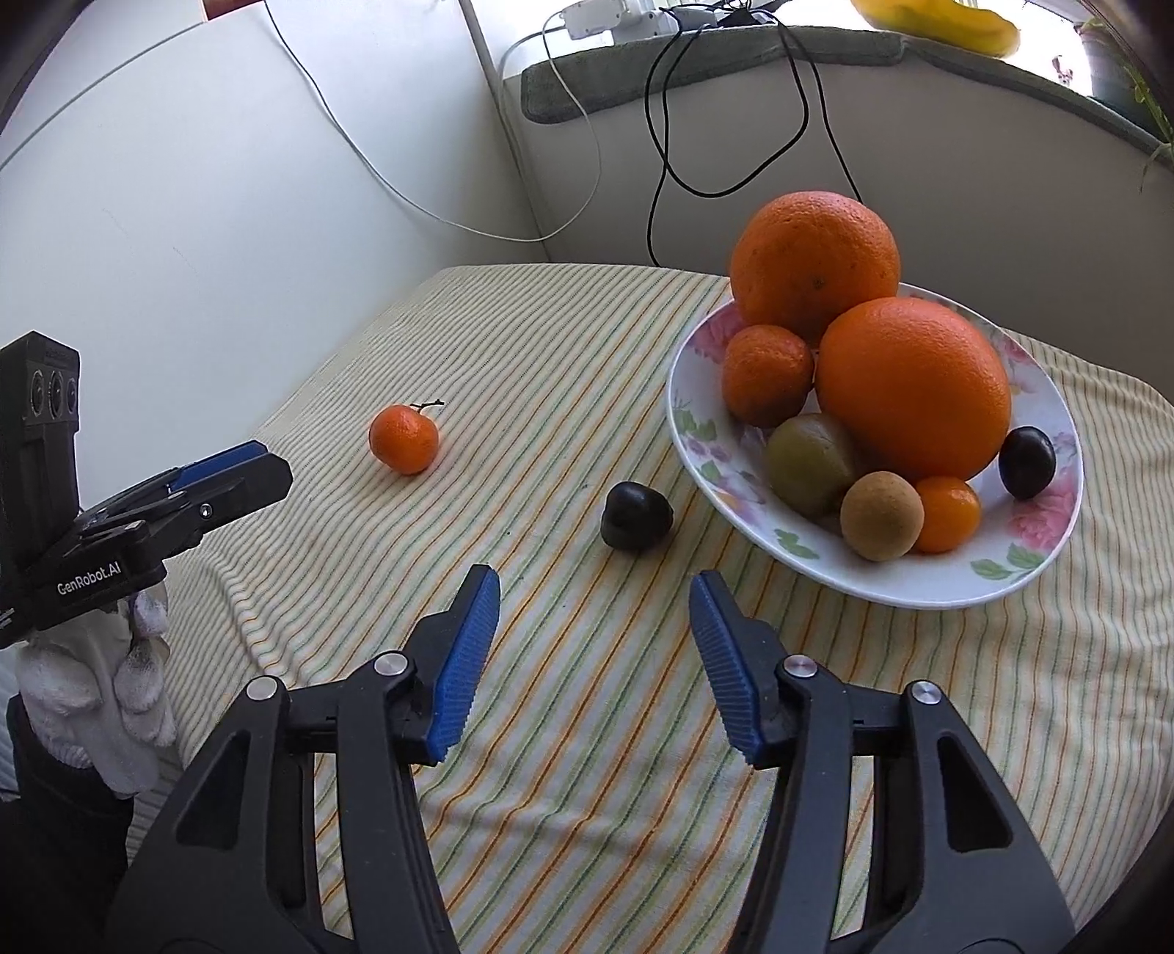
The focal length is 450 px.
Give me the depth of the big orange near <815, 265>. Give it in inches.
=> Maybe 5.3 inches.
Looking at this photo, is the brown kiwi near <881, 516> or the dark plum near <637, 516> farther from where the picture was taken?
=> The dark plum is more distant.
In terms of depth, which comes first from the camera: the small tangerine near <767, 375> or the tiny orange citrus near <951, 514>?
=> Pretty sure it's the tiny orange citrus.
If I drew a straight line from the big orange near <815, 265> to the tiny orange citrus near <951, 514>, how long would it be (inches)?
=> Roughly 3.8 inches.
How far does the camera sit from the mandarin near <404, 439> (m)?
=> 0.210 meters or so.
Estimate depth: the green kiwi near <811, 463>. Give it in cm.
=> The green kiwi near <811, 463> sits about 12.5 centimeters away.
